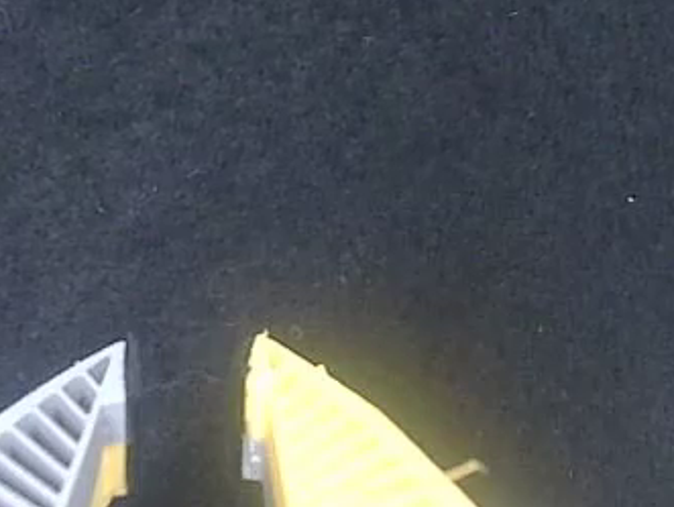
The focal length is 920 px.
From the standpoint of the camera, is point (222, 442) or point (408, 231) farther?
point (408, 231)

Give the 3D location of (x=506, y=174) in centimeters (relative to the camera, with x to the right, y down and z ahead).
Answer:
(3.7, -1.8, 21.2)

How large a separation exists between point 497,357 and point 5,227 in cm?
10.6

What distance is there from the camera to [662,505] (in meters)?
0.22

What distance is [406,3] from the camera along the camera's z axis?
0.679 ft

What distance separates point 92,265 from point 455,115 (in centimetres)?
8.8

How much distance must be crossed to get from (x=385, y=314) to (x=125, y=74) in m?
0.07

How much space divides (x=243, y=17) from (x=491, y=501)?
11.3 cm

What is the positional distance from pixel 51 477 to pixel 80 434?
1.0cm

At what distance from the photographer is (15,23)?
16.9cm

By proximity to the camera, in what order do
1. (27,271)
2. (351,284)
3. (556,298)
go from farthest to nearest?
(556,298) > (351,284) > (27,271)

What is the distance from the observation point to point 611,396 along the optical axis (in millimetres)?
216

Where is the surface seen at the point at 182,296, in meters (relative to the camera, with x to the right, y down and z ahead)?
(-0.030, 0.008, 0.175)

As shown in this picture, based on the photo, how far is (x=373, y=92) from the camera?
200 millimetres

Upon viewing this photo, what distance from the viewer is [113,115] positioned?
175mm

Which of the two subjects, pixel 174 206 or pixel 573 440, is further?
pixel 573 440

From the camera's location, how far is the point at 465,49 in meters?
0.21

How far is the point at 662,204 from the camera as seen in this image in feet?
0.75

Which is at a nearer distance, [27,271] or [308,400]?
[308,400]

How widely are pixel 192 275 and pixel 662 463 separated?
0.385ft

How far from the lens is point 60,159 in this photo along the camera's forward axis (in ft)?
0.56

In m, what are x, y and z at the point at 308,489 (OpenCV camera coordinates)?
(-0.003, 0.027, 0.105)

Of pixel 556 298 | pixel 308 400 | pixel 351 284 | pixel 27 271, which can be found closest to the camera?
pixel 308 400
